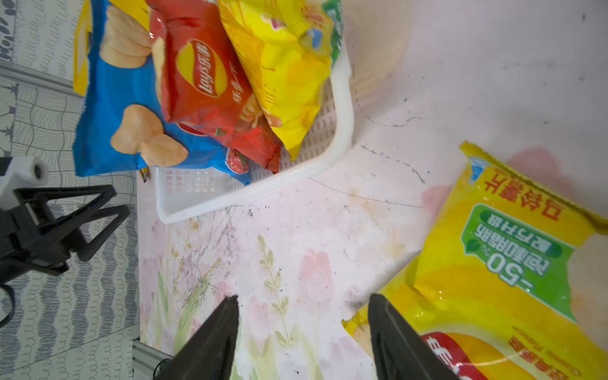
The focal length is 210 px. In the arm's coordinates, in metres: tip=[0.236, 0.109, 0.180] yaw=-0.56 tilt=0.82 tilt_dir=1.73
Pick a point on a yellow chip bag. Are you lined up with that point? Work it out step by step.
Yellow chip bag: pixel (499, 294)
Spot straight below the gripper: (392, 252)
Error right in the picture ≈ 0.077 m
Error up in the picture ≈ -0.006 m
Picture right, in the arm's axes = (cos(yaw), sin(yaw)) = (cos(-0.56), sin(-0.56)) = (0.847, -0.531)
Picture up, in the arm's axes = (-sin(yaw), cos(yaw)) = (0.531, 0.847)
Move = error right · picture right + error up · picture up = 0.077 · (0.847, -0.531) + (-0.006) · (0.531, 0.847) = (0.062, -0.046) m
Target = tip + move = (0.236, 0.109) + (0.062, -0.046) = (0.298, 0.063) m
Length of the move = √(0.062² + (-0.046)²) = 0.077 m
Lined up (within 0.02 m)? 0.077 ≥ 0.02, so no
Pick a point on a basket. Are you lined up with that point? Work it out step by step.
Basket: pixel (193, 192)
Spot straight below the gripper: (392, 252)
Error right in the picture ≈ -0.319 m
Error up in the picture ≈ 0.072 m
Picture right, in the arm's axes = (cos(yaw), sin(yaw)) = (cos(-0.56), sin(-0.56)) = (0.847, -0.531)
Picture up, in the arm's axes = (-sin(yaw), cos(yaw)) = (0.531, 0.847)
Move = error right · picture right + error up · picture up = -0.319 · (0.847, -0.531) + 0.072 · (0.531, 0.847) = (-0.232, 0.230) m
Target = tip + move = (0.236, 0.109) + (-0.232, 0.230) = (0.004, 0.339) m
Length of the move = √((-0.232)² + 0.230²) = 0.327 m
Lined up (within 0.02 m)? 0.327 ≥ 0.02, so no
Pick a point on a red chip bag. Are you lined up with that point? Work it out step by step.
Red chip bag: pixel (207, 99)
Spot straight below the gripper: (392, 252)
Error right in the picture ≈ -0.090 m
Error up in the picture ≈ 0.118 m
Picture right, in the arm's axes = (cos(yaw), sin(yaw)) = (cos(-0.56), sin(-0.56)) = (0.847, -0.531)
Picture up, in the arm's axes = (-sin(yaw), cos(yaw)) = (0.531, 0.847)
Move = error right · picture right + error up · picture up = -0.090 · (0.847, -0.531) + 0.118 · (0.531, 0.847) = (-0.014, 0.148) m
Target = tip + move = (0.236, 0.109) + (-0.014, 0.148) = (0.222, 0.257) m
Length of the move = √((-0.014)² + 0.148²) = 0.149 m
Lined up (within 0.02 m)? 0.149 ≥ 0.02, so no
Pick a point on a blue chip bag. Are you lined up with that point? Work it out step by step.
Blue chip bag: pixel (119, 87)
Spot straight below the gripper: (392, 252)
Error right in the picture ≈ -0.196 m
Error up in the picture ≈ 0.149 m
Picture right, in the arm's axes = (cos(yaw), sin(yaw)) = (cos(-0.56), sin(-0.56)) = (0.847, -0.531)
Picture up, in the arm's axes = (-sin(yaw), cos(yaw)) = (0.531, 0.847)
Move = error right · picture right + error up · picture up = -0.196 · (0.847, -0.531) + 0.149 · (0.531, 0.847) = (-0.087, 0.230) m
Target = tip + move = (0.236, 0.109) + (-0.087, 0.230) = (0.149, 0.339) m
Length of the move = √((-0.087)² + 0.230²) = 0.246 m
Lined up (within 0.02 m)? 0.246 ≥ 0.02, so no
